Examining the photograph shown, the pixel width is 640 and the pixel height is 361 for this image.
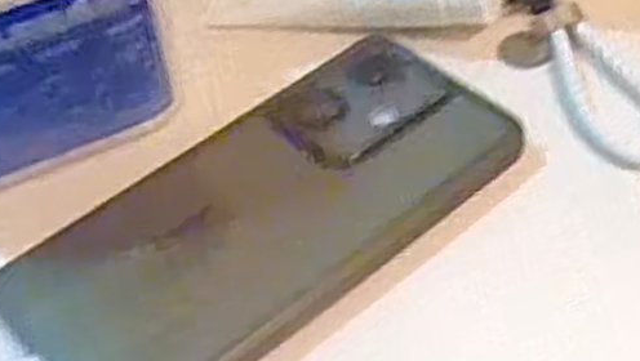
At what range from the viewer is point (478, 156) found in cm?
32.8

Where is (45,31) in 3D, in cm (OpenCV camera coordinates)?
(-8.3, -4.5, 31.4)

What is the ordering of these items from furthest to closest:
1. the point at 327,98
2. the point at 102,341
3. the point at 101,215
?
1. the point at 327,98
2. the point at 101,215
3. the point at 102,341

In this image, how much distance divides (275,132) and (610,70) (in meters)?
0.123

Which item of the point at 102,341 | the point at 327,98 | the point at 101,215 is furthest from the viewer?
the point at 327,98

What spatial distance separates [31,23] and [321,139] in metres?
0.097

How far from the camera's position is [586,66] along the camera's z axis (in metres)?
0.357

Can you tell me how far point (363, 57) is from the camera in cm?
36.4

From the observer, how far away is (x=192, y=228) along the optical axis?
0.316 metres

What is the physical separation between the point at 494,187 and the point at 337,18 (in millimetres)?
96

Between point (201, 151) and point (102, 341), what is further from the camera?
point (201, 151)

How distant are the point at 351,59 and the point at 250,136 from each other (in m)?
0.050

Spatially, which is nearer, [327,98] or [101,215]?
[101,215]

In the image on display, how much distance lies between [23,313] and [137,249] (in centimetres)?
3.7

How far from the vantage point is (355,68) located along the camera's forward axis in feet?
1.184

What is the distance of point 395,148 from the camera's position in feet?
1.090

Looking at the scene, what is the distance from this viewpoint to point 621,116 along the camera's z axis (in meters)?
0.339

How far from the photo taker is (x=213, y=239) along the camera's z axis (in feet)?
1.027

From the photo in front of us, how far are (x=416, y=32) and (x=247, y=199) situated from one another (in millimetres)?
97

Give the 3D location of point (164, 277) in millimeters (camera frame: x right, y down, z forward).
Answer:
(-46, 29, 301)

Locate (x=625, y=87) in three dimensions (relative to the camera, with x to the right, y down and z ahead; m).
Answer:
(0.108, -0.033, 0.348)

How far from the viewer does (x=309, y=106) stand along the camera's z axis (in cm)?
35.0
